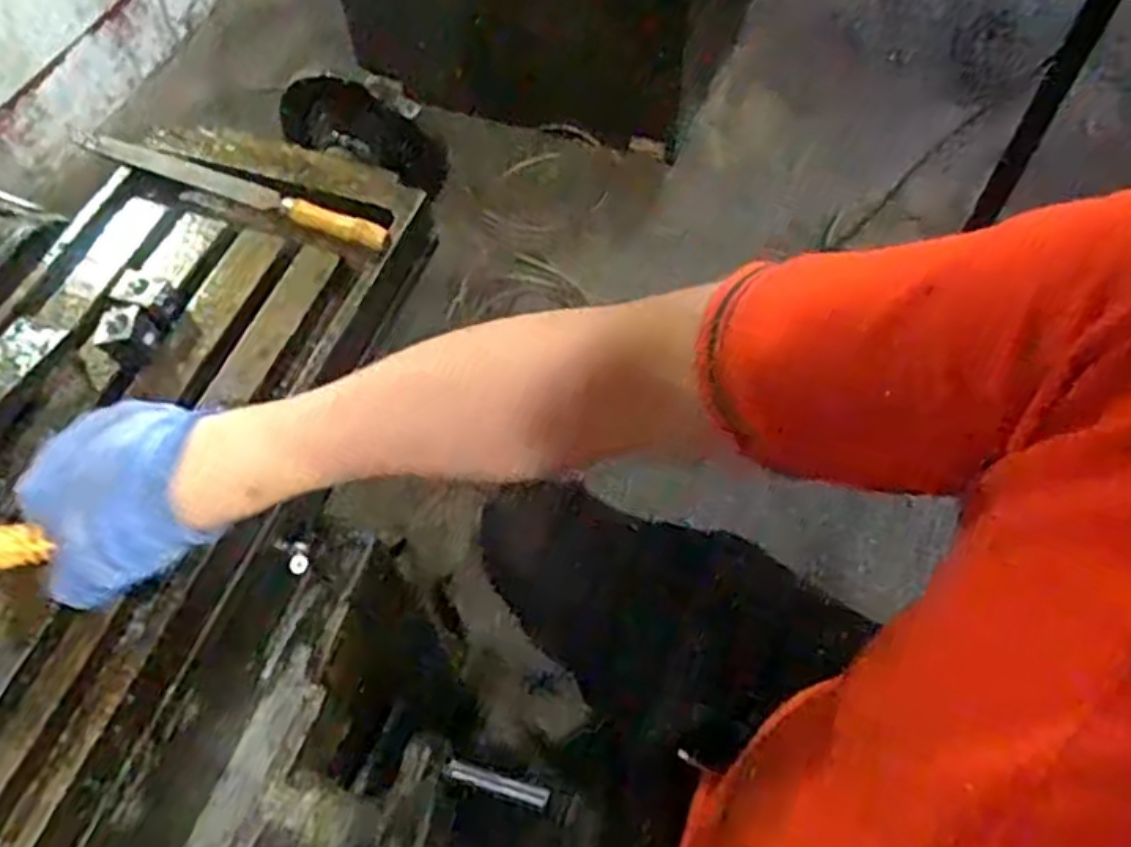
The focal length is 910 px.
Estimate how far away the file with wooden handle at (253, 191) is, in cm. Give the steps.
Endpoints: (82, 140), (388, 244)
Real size ~ 23.7 cm
Apparent size = sqrt((388 - 82)**2 + (244 - 140)**2) = 323 px
Depth = focal length * real size / apparent size = 910 * 23.7 / 323 = 66.8 cm
